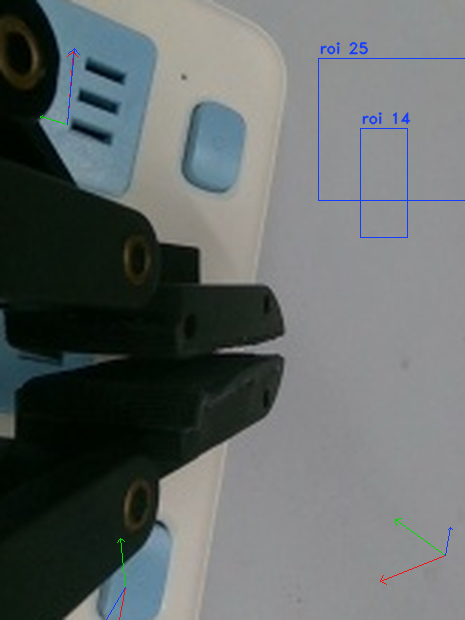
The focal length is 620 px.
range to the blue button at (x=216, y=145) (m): 0.13
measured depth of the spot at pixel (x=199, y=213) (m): 0.13
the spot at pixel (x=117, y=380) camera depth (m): 0.08
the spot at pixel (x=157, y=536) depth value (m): 0.11
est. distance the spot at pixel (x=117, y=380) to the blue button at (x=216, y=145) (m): 0.06
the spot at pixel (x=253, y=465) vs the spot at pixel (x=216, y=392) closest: spot at pixel (x=216, y=392)
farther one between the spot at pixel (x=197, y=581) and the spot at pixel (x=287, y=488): spot at pixel (x=287, y=488)
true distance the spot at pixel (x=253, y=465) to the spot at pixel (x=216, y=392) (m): 0.08
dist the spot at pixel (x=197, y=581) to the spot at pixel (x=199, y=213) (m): 0.07
